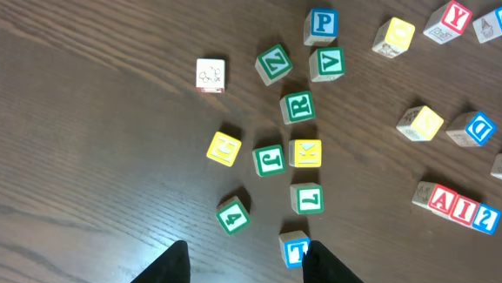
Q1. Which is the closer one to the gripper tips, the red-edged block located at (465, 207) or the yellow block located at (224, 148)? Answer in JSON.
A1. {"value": "yellow block"}

